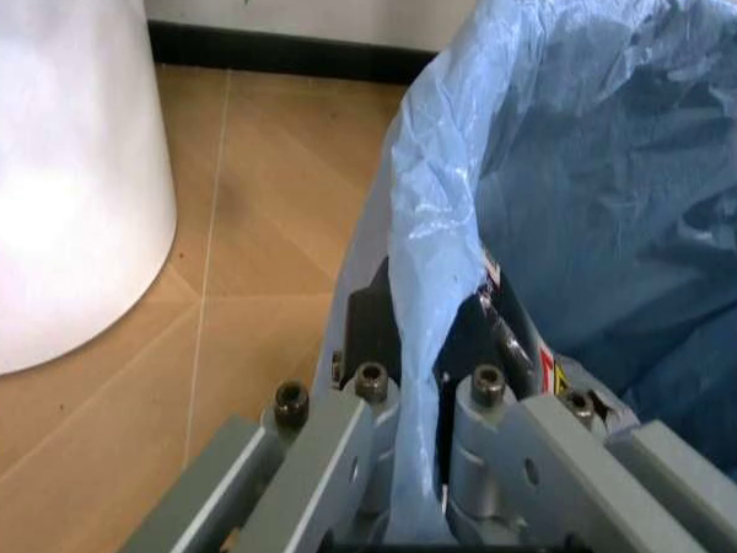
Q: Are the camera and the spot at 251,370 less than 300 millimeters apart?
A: no
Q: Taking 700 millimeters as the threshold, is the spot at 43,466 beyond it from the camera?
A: no
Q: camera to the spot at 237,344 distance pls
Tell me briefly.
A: The spot at 237,344 is at a depth of 506 millimeters.
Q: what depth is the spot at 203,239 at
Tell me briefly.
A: The camera depth at the spot at 203,239 is 583 millimeters.
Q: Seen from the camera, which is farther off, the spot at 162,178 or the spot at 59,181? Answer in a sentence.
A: Of the spot at 162,178 and the spot at 59,181, the more distant from the viewpoint is the spot at 162,178.
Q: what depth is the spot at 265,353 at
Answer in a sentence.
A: The estimated depth of the spot at 265,353 from the camera is 508 millimeters.
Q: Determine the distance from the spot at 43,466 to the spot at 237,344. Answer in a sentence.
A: The 3D distance between the spot at 43,466 and the spot at 237,344 comes to 208 millimeters.
